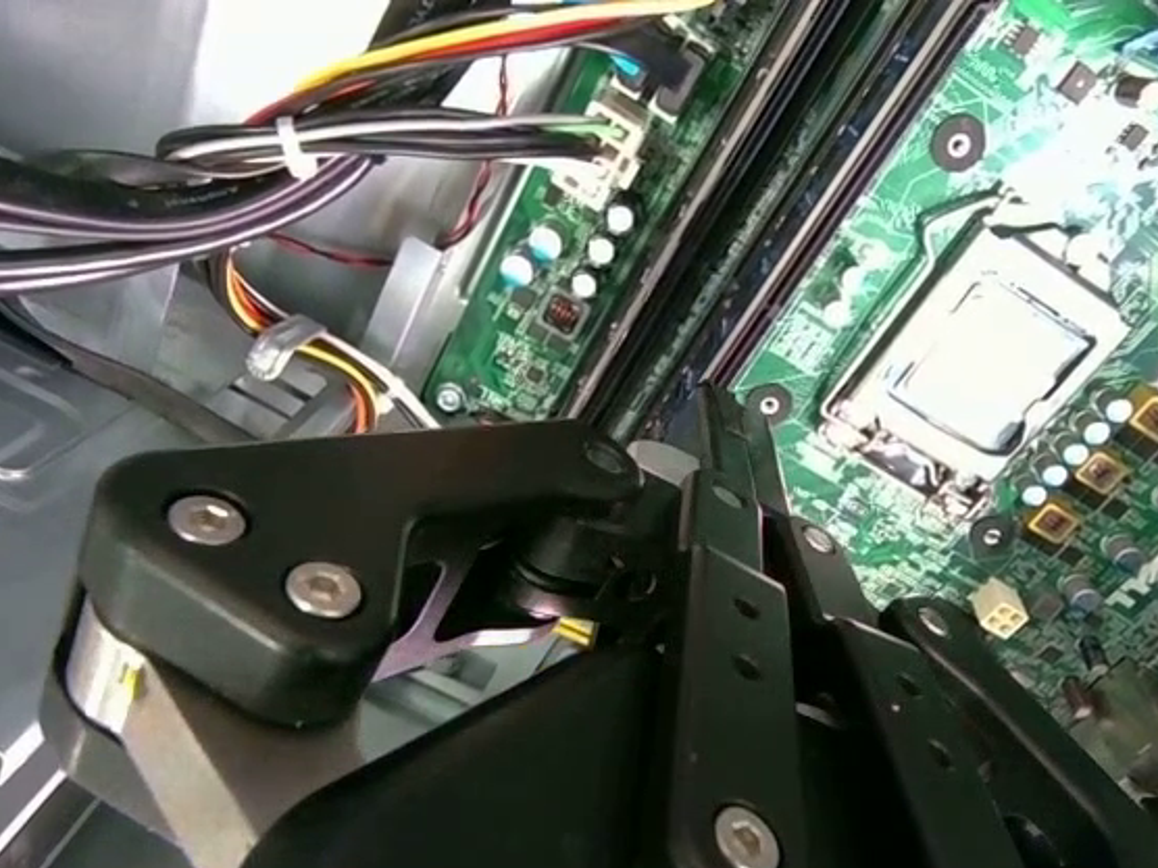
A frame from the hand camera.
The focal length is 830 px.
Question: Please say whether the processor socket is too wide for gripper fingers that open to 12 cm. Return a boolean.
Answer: False

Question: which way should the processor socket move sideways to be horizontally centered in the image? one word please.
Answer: Left.

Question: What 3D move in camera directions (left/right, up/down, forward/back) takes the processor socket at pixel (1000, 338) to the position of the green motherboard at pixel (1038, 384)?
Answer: 1.2 cm to the right, 1.0 cm down, 0.5 cm forward.

